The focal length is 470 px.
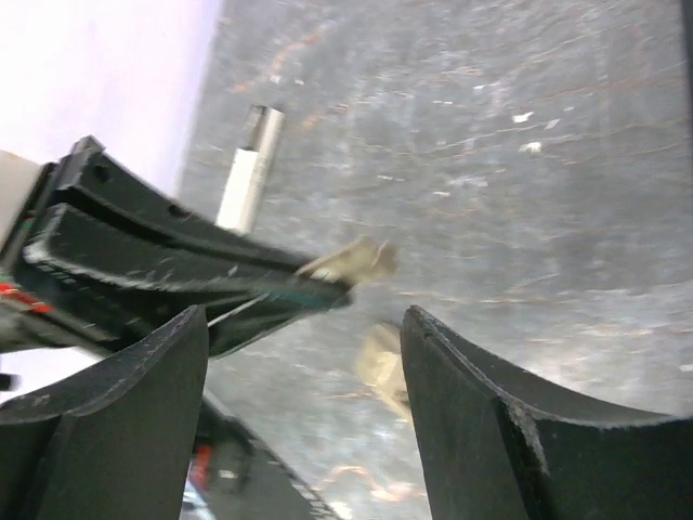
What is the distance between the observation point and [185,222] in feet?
0.63

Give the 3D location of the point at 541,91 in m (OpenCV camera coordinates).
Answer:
(0.133, -0.115, 0.331)

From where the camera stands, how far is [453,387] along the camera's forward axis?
0.10 metres

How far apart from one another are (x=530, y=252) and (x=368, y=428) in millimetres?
192

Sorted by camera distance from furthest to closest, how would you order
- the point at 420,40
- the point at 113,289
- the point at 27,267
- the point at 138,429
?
the point at 420,40
the point at 113,289
the point at 27,267
the point at 138,429

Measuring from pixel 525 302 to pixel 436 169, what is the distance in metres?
0.13

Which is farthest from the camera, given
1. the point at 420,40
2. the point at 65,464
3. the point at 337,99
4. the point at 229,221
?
the point at 229,221

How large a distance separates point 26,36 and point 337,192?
1.563 feet

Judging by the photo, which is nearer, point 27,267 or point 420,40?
point 27,267

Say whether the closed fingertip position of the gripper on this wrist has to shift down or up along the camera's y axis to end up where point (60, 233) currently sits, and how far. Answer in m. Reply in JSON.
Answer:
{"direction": "up", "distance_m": 0.027}

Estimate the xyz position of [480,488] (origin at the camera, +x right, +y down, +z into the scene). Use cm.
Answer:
(2.3, 4.0, 8.4)

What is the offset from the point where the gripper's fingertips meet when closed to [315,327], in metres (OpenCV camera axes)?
(-0.017, 0.048, 0.301)

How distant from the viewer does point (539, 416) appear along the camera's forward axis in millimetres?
66

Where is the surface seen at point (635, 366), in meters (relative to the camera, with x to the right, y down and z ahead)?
(0.162, 0.060, 0.275)

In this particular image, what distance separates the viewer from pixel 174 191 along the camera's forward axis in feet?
2.27

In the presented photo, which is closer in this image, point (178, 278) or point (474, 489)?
point (474, 489)

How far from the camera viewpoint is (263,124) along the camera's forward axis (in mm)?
516

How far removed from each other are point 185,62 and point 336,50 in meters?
0.35

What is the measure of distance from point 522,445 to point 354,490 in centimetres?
36.7

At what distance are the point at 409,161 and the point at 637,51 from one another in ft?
0.55

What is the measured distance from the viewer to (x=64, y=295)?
6.42 inches

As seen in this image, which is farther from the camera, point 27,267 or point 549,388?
point 27,267

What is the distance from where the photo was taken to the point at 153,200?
187 millimetres

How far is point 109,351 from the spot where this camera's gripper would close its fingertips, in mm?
97

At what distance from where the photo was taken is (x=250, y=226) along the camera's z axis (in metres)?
0.54

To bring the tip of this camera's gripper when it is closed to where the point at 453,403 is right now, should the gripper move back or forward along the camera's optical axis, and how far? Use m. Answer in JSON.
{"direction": "back", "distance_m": 0.050}

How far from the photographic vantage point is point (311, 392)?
0.44 metres
